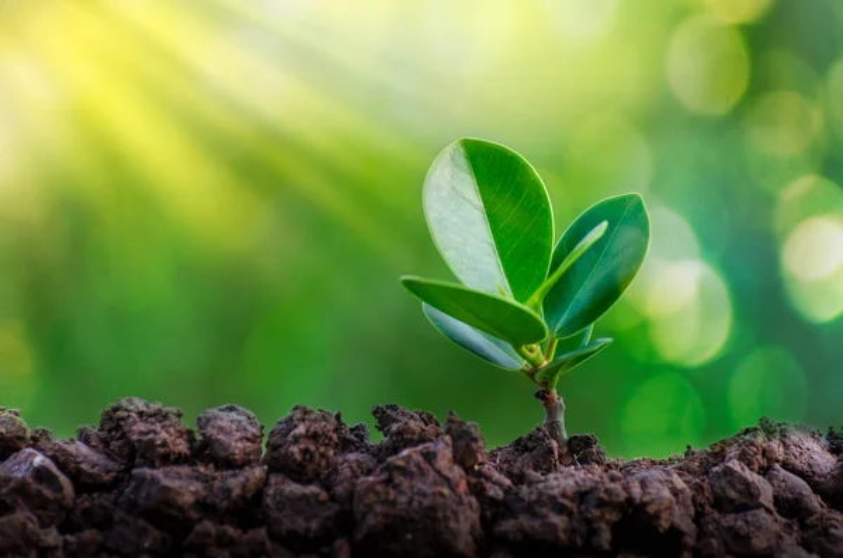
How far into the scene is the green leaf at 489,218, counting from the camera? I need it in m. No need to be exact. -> about 0.40 m
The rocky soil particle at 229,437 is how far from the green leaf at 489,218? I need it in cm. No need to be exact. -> about 11 cm
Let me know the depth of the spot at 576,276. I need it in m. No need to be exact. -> about 0.40 m
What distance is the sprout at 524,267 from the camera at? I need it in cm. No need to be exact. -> about 40 cm
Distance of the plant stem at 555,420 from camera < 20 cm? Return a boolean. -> false
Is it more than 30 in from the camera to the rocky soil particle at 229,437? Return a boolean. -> false
